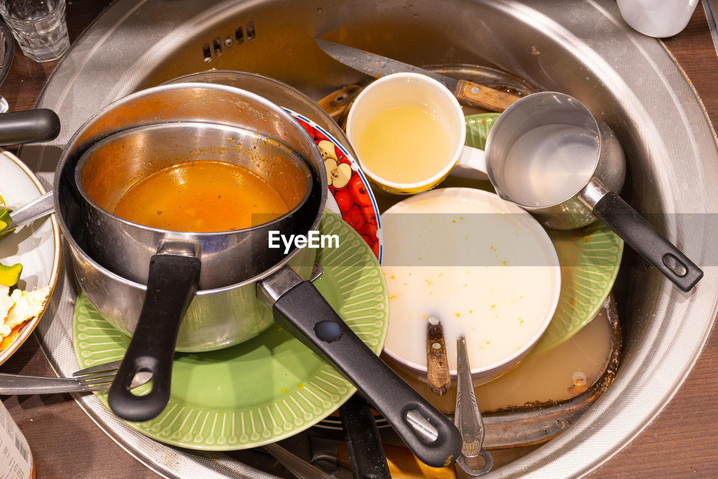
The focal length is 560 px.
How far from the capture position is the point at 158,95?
542mm

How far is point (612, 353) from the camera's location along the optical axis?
2.45 ft

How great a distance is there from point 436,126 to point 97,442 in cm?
59

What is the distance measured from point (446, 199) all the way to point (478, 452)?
0.35 meters

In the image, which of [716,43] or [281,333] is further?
[716,43]

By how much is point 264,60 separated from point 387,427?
1.89 feet

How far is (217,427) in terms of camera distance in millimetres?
518

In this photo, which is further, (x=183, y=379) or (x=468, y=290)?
(x=468, y=290)

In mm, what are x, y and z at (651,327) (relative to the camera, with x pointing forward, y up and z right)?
(669, -105, 350)

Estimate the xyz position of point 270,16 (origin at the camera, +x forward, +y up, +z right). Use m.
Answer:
(0.82, 0.33, -0.13)

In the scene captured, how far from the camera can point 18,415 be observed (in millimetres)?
565

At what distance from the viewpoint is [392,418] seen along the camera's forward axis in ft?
1.36

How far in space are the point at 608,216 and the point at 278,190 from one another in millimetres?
385

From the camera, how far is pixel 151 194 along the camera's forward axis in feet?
1.90

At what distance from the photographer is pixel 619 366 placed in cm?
72

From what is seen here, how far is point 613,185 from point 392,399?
479 mm

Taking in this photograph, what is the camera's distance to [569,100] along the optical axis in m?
0.74

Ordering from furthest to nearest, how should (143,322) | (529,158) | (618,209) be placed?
(529,158) → (618,209) → (143,322)

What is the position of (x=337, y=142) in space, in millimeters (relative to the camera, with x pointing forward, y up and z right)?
(741, 128, -28)

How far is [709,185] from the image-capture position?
708 mm

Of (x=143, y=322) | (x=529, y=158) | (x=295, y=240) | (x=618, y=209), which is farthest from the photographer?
(x=529, y=158)

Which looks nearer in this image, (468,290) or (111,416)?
(111,416)

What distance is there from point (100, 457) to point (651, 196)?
0.72 m
